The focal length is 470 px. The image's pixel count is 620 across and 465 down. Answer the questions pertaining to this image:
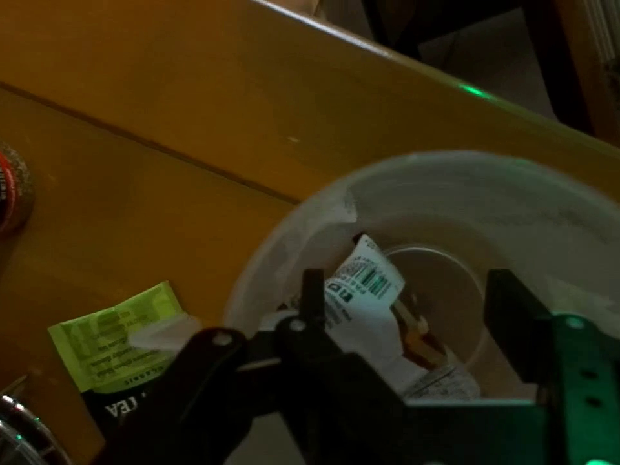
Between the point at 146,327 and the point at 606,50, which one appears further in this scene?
the point at 606,50

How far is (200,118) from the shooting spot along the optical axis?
0.23m

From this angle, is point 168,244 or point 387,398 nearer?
point 387,398

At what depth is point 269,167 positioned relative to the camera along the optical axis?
23.4 cm

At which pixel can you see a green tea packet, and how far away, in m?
[119, 341], 0.242 m

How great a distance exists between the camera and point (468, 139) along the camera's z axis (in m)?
0.23

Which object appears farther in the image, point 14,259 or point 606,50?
point 606,50

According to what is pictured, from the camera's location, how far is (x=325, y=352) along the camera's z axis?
0.350 ft

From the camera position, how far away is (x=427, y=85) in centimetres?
22.9

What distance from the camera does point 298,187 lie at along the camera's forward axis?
0.23 meters

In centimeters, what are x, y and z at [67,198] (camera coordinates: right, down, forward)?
(-12.0, -1.7, 23.8)

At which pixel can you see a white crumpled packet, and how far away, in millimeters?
(367,322), 168 millimeters

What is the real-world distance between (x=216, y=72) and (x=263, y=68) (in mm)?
22

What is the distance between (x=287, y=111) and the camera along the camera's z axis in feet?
0.76

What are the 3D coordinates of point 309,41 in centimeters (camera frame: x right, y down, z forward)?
(0.0, -9.1, 22.8)

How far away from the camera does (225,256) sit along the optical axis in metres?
0.24

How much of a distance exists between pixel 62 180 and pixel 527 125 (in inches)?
9.07

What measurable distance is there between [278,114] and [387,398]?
171 mm

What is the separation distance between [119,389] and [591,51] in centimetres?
37.1
